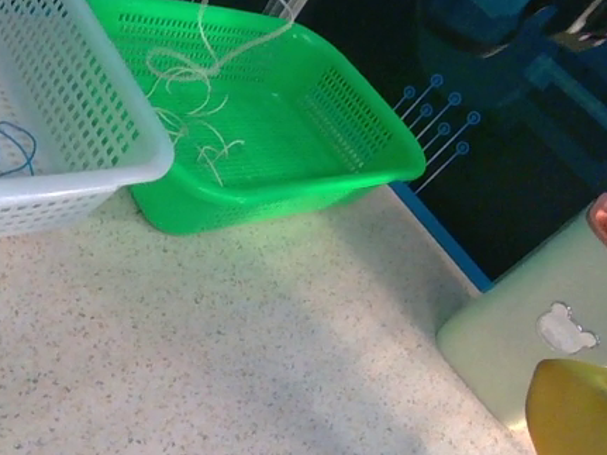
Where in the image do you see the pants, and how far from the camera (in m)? no pants in view
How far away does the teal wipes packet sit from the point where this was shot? teal wipes packet not visible
Can you see a white perforated basket? Answer yes or no. yes
